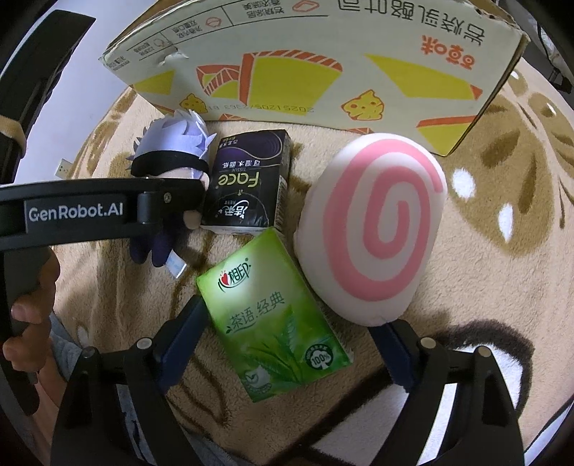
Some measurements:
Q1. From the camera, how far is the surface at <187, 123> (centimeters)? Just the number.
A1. 11.8

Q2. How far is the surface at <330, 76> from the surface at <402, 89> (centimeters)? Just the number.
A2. 3.6

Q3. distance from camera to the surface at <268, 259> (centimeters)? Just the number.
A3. 9.9

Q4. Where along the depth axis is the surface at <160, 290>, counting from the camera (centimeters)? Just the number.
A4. 14.1

